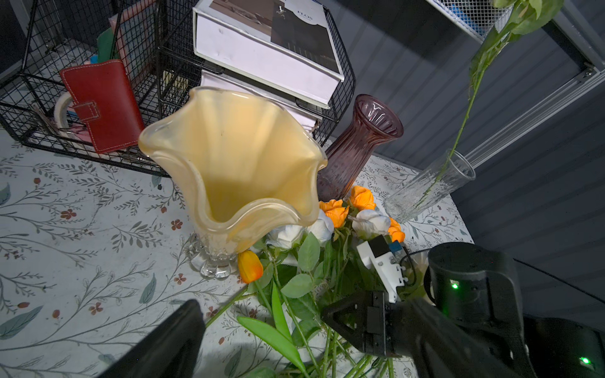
- what's the x/y/z offset of the orange bud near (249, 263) from the fingertips in centimetres? camera axes: x right, y down, z forward
= (-7.9, 5.3, 21.7)
